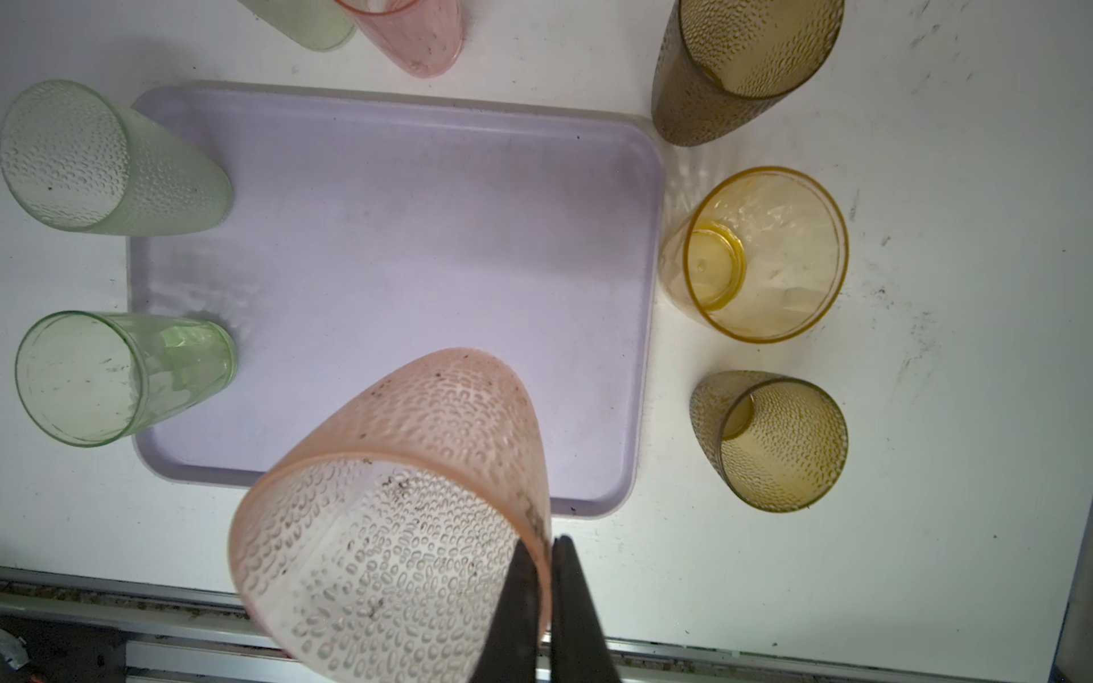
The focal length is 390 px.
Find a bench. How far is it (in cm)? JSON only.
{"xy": [946, 296], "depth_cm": 28.1}
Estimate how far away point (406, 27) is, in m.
0.211
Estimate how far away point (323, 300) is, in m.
0.287
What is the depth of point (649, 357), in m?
0.288
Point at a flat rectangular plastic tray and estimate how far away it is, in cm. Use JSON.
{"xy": [383, 248], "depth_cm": 28.3}
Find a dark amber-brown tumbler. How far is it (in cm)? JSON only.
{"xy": [768, 437], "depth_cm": 26.5}
